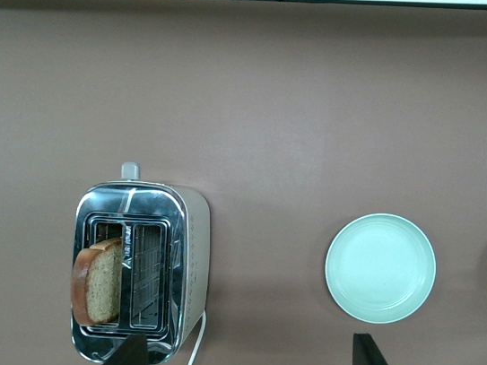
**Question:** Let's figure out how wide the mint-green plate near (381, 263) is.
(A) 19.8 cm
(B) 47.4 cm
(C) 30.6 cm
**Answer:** A

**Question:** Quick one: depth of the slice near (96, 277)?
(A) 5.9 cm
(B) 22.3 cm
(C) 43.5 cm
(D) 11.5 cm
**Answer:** C

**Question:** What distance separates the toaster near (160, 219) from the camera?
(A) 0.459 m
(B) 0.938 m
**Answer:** A

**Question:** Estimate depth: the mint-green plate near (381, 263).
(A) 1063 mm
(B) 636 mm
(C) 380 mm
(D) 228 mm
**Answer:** B

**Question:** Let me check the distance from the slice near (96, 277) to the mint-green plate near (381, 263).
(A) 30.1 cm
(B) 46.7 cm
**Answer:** B

